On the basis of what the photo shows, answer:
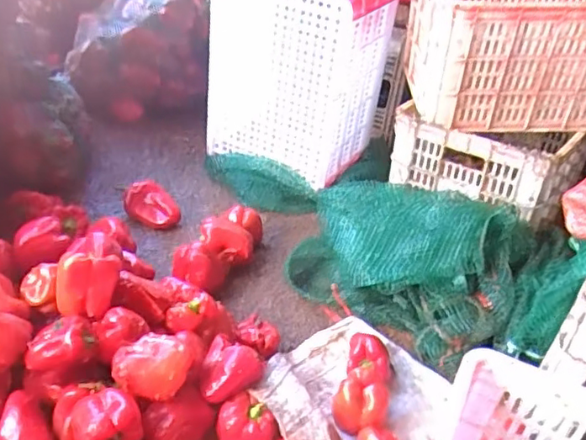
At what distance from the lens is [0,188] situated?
1246 mm

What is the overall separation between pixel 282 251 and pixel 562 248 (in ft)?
1.92

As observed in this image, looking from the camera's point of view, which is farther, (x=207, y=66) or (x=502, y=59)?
(x=207, y=66)

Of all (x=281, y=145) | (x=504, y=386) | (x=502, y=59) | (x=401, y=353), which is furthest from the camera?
(x=281, y=145)

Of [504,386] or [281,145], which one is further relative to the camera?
[281,145]

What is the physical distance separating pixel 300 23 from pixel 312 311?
2.051 ft

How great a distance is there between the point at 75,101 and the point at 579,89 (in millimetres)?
1151

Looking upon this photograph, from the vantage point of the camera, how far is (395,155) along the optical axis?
1.36m

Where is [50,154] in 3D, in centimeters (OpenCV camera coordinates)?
(-52.9, -14.3, 130.2)

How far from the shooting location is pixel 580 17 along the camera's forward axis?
3.722ft

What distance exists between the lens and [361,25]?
135.8 centimetres

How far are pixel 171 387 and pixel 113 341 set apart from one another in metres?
0.12

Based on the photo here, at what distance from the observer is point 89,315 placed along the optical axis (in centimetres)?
92.1

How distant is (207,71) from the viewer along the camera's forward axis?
1706 millimetres

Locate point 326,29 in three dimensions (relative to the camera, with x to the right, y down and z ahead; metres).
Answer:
(0.073, -0.416, 1.308)

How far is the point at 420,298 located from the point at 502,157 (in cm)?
33.9

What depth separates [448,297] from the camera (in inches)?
43.96

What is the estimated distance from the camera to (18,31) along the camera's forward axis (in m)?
1.35

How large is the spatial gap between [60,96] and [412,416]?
42.29 inches

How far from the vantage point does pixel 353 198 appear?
1.21m

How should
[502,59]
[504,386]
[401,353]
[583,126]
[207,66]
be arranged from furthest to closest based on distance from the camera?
[207,66]
[583,126]
[502,59]
[401,353]
[504,386]

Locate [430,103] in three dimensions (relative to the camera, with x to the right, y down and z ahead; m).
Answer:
(0.302, -0.254, 1.319)

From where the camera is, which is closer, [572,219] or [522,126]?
[572,219]
